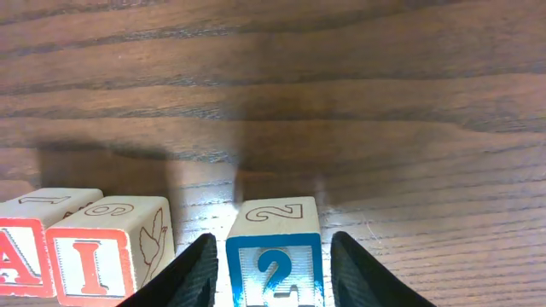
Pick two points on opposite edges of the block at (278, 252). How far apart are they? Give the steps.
Real size: about 2.9 cm
Edge pixels: (227, 256), (321, 250)
Apparent size = sqrt((321 - 227)^2 + (256 - 250)^2) = 94 px
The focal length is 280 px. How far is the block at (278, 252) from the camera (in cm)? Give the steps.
Depth = focal length * real size / apparent size = 280 * 2.9 / 94 = 8.6 cm
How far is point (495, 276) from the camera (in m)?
0.111
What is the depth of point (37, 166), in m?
0.121
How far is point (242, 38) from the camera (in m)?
0.102
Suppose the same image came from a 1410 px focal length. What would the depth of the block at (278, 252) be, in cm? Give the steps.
Depth = focal length * real size / apparent size = 1410 * 2.9 / 94 = 43.5 cm
